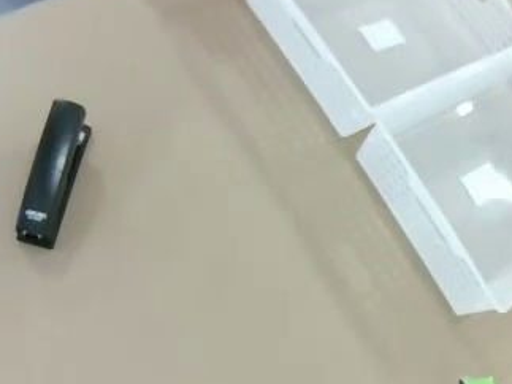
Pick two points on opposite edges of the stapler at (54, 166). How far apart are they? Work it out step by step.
True size ≈ 12.0 cm
Endpoints: (30, 243), (75, 104)
Apparent size = √((75 - 30)² + (243 - 104)²) = 146 px
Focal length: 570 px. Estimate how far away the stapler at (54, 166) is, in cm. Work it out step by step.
Distance from the camera = focal length · true size / apparent size = 570 · 12.0 / 146 = 46.8 cm
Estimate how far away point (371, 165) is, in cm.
55.6
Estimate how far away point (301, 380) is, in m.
0.491
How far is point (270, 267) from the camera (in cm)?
51.5
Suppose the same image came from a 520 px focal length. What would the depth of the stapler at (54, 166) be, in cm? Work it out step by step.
Distance from the camera = focal length · true size / apparent size = 520 · 12.0 / 146 = 42.7 cm
